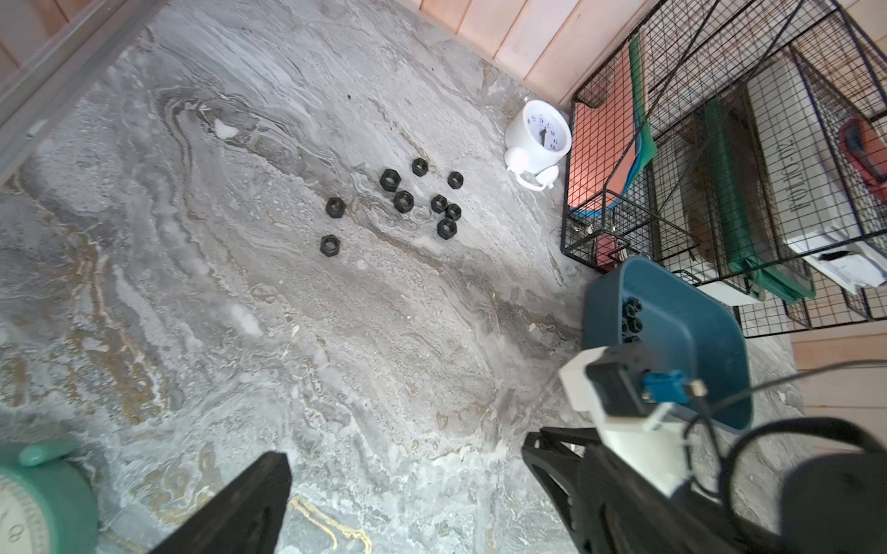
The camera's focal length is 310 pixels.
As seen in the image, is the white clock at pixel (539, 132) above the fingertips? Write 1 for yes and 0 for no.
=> 1
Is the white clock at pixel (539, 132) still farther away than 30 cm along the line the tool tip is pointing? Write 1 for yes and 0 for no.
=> 1
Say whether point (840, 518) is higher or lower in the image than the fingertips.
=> lower
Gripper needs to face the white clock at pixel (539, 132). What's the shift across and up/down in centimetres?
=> right 14.7 and up 6.8
